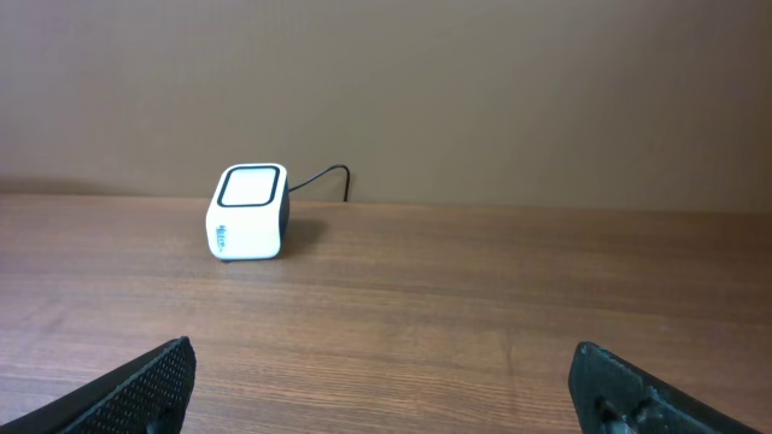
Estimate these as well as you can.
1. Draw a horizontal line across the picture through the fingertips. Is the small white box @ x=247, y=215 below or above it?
above
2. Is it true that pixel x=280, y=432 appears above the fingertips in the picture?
no
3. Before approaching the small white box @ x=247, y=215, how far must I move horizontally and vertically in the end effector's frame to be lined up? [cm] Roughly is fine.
left by 16 centimetres and down by 12 centimetres
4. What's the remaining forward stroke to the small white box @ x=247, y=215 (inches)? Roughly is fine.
14 inches
